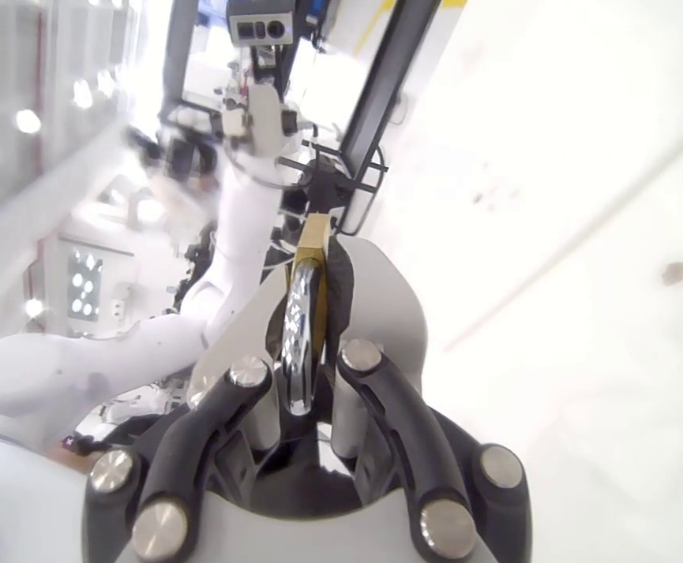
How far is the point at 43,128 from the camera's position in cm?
467.5

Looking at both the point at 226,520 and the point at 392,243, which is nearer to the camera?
the point at 226,520

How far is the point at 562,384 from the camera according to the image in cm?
25.7

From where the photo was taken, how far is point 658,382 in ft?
0.671

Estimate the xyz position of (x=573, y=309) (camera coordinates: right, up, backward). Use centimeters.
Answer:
(15.5, -1.8, -26.0)

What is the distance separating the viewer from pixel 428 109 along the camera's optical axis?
505 mm

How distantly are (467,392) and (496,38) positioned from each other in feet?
1.189

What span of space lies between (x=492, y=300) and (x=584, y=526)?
0.167m

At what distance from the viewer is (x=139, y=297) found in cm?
543.3

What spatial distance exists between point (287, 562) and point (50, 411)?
0.467m

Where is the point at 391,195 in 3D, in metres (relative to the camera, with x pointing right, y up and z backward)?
(0.072, 0.126, -0.560)

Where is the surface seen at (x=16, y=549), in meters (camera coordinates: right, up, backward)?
(-0.236, -0.196, -0.250)

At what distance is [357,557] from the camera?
0.057 m

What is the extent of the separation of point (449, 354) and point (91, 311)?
650.2 cm

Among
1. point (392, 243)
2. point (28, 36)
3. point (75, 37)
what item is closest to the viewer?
point (392, 243)

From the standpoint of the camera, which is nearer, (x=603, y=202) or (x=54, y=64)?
(x=603, y=202)

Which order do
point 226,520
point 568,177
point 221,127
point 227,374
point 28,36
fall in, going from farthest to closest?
1. point 28,36
2. point 221,127
3. point 568,177
4. point 227,374
5. point 226,520

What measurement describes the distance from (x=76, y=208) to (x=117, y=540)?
6.573 metres

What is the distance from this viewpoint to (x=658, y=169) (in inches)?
8.87

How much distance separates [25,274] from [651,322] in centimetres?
661.1

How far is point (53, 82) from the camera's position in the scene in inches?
176.45

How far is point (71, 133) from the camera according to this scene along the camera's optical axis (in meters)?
5.035
